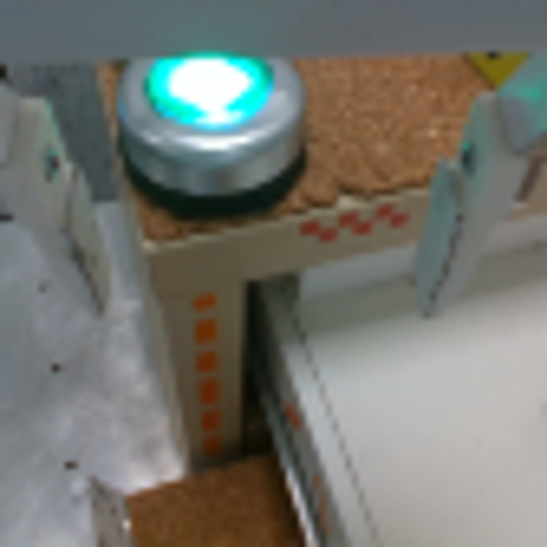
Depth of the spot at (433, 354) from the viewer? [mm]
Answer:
357 mm
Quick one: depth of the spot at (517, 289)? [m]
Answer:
0.382 m
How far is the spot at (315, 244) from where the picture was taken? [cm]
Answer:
28.2 cm
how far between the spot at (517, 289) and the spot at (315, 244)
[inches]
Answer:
6.1 in
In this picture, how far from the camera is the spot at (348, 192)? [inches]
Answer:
10.6 in
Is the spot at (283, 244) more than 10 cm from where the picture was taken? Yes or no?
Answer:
Yes
